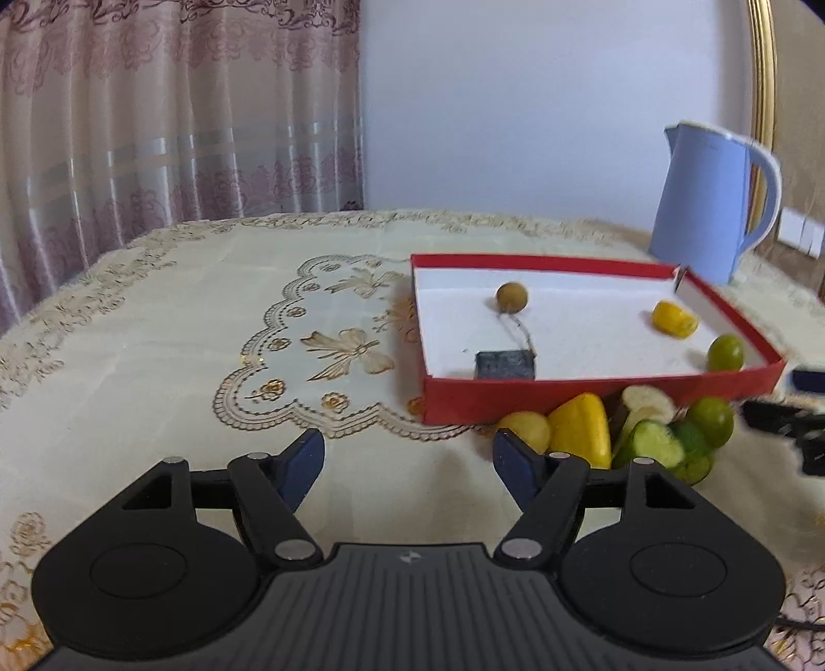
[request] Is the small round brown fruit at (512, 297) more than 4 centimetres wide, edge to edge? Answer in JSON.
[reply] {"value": false}
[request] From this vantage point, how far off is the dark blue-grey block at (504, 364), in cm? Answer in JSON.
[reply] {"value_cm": 20.7}
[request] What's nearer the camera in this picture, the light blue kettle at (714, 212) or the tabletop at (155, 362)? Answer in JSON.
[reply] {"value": "tabletop"}
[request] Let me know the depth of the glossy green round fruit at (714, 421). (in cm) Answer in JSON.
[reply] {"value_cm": 17.4}
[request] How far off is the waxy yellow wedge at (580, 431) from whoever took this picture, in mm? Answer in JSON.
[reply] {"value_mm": 175}
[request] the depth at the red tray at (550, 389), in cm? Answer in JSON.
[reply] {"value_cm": 19.5}
